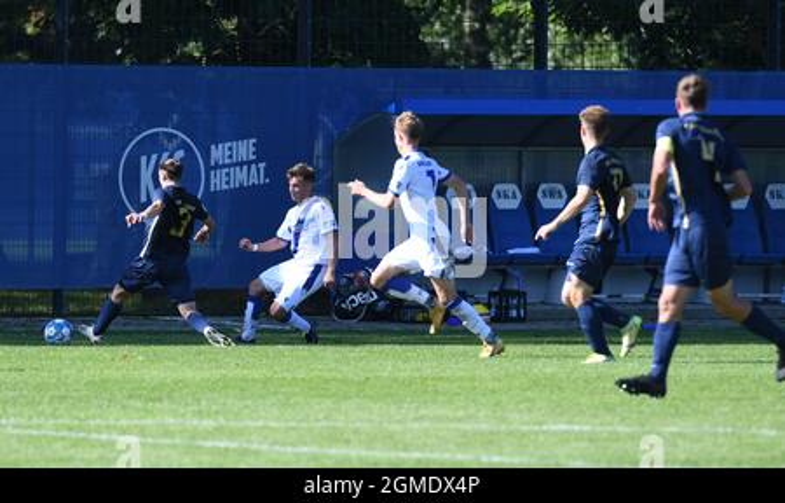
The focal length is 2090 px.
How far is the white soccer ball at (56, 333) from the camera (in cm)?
2078.1
